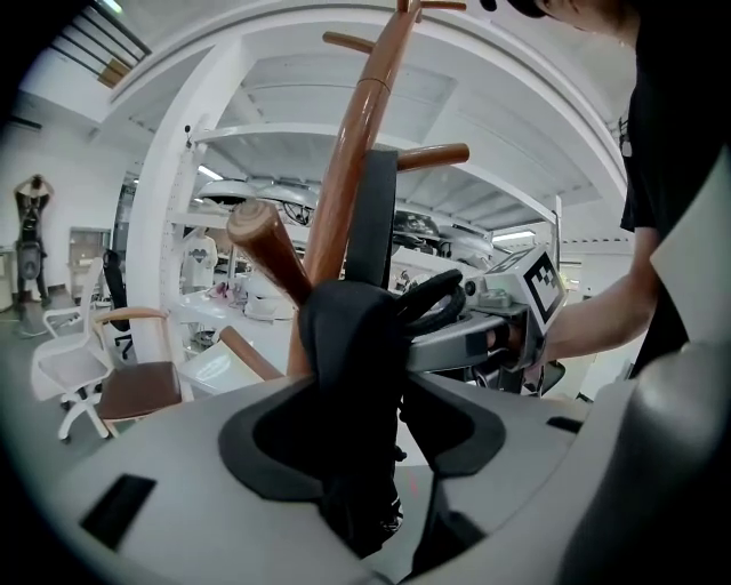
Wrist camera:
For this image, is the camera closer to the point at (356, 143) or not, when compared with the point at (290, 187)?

yep

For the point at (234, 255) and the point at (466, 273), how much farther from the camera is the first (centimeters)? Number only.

57.3

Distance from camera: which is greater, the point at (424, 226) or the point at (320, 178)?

point at (320, 178)

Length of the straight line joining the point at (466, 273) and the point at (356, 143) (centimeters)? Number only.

66.8

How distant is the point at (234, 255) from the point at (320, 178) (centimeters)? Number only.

92.0

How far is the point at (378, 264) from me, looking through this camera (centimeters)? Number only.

9.2

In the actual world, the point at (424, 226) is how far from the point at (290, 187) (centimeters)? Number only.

64.3

